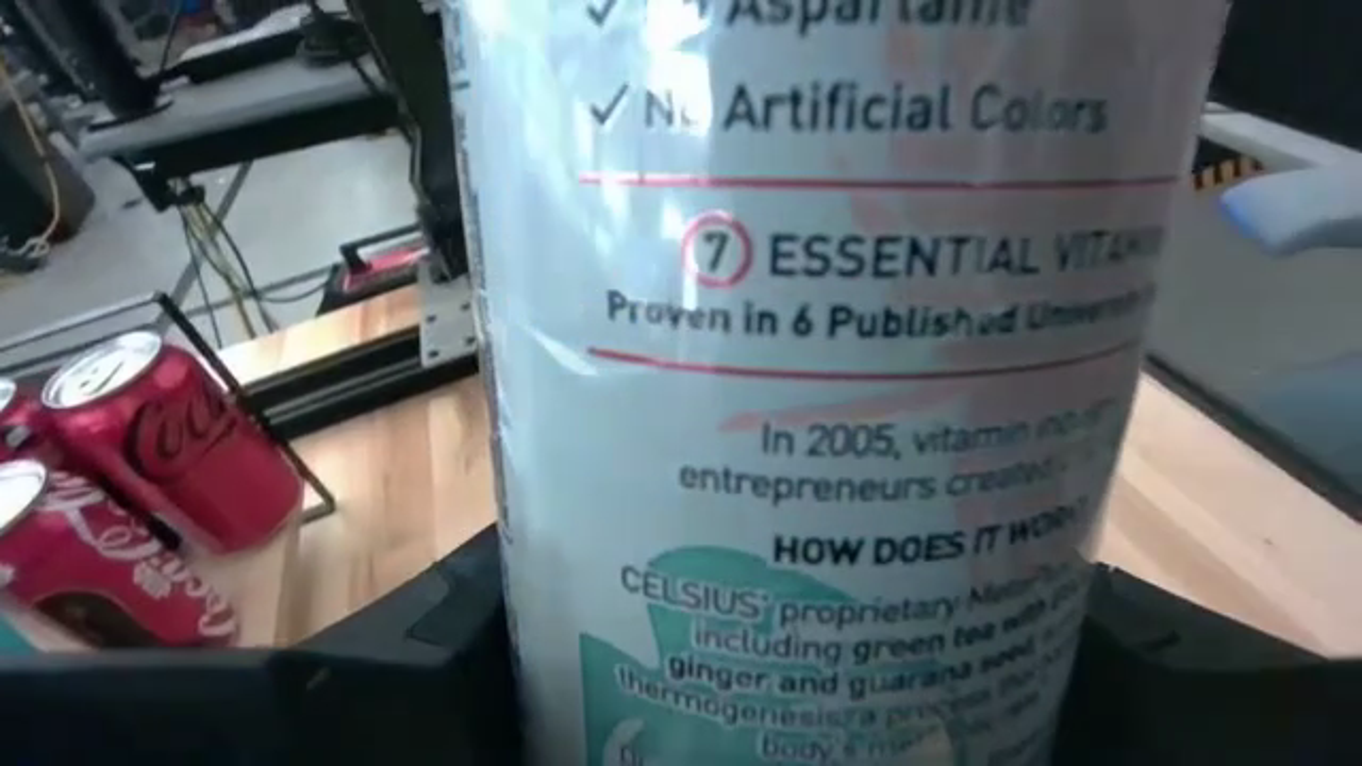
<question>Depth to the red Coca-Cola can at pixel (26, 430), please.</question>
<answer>Roughly 322 millimeters.</answer>
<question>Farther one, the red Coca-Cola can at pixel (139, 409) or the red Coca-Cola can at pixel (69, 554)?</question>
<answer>I'd go with the red Coca-Cola can at pixel (139, 409).</answer>
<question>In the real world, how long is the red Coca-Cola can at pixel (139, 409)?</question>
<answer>It comes to about 129 millimeters.</answer>
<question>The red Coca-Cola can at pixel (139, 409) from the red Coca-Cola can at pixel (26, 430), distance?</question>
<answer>Estimated: 51 millimeters.</answer>
